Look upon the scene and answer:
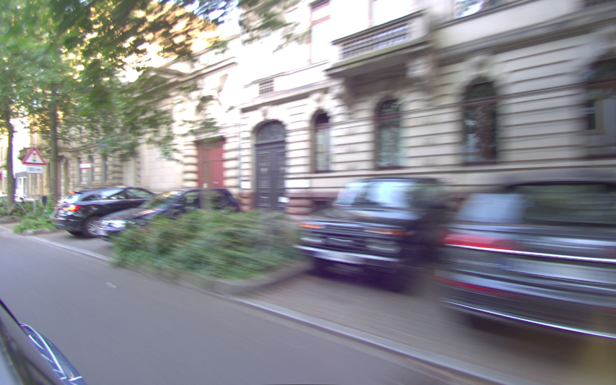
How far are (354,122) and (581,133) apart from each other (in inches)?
226

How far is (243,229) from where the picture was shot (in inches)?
233

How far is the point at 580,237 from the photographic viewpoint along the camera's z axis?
2371mm

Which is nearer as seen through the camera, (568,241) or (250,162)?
(568,241)

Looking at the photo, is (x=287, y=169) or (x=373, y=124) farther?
(x=287, y=169)

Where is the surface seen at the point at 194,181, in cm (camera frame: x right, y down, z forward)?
(-562, -49, 1654)

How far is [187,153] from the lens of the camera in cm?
1620

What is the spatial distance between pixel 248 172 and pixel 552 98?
10.4 meters

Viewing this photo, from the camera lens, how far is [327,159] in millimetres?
11686

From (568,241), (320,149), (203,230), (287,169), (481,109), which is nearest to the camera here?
(568,241)

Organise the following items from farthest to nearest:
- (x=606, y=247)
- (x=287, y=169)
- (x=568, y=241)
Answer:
(x=287, y=169) > (x=568, y=241) > (x=606, y=247)

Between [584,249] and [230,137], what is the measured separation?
1343 cm

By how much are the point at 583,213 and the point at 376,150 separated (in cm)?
805

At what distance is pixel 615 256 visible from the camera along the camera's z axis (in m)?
2.17

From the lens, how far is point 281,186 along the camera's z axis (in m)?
13.0

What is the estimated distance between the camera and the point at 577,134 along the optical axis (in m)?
7.12

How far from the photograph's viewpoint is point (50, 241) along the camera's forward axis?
33.4 feet

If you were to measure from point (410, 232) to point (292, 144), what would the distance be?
8.42 meters

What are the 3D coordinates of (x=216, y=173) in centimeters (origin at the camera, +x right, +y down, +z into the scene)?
(-418, -83, 1551)

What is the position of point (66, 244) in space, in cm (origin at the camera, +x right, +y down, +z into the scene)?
(-690, 151, 932)

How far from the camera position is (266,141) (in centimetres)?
1478

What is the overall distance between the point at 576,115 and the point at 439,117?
9.63ft

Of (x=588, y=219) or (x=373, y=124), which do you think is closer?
(x=588, y=219)
